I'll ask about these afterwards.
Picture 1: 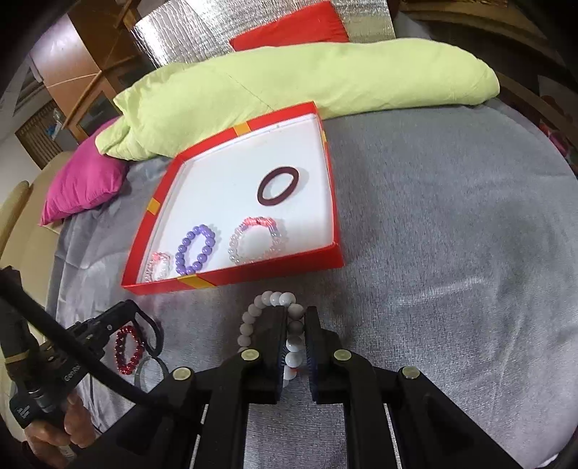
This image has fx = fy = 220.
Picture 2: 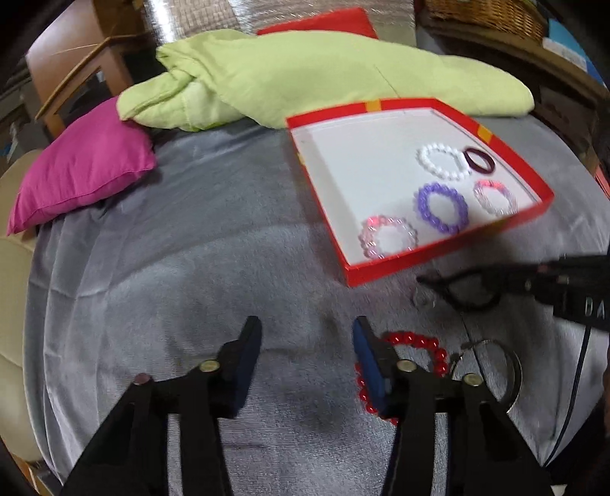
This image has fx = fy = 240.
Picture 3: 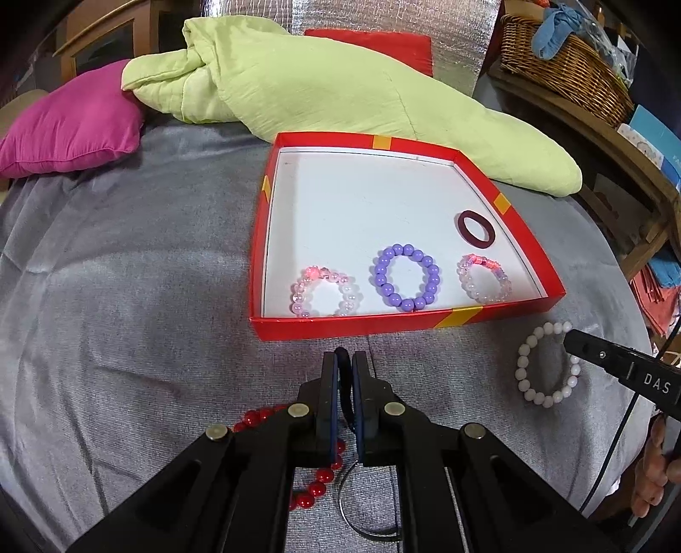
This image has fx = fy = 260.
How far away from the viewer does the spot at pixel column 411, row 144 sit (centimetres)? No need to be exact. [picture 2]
25 centimeters
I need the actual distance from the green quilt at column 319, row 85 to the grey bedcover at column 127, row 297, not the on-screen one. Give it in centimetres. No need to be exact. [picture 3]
32 centimeters
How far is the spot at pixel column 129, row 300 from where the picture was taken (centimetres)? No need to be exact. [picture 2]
21 centimeters
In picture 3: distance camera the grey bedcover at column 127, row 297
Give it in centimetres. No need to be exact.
16 centimeters
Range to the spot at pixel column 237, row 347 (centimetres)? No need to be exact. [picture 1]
16 centimeters
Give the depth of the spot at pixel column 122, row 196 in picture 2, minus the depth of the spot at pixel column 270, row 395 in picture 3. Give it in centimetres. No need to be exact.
21 centimeters
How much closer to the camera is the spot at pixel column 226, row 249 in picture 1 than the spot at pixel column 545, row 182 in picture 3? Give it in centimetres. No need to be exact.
14 centimeters
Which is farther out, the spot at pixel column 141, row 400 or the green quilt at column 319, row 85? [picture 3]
the green quilt at column 319, row 85
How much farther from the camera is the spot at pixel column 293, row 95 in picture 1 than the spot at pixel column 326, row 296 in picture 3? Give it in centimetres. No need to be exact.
10 centimeters
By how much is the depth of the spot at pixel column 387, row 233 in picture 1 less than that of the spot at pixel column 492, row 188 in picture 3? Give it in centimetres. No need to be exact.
10 centimeters
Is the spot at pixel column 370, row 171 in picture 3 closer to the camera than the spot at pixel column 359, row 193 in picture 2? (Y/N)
N
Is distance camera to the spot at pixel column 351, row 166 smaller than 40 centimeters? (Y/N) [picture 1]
Y
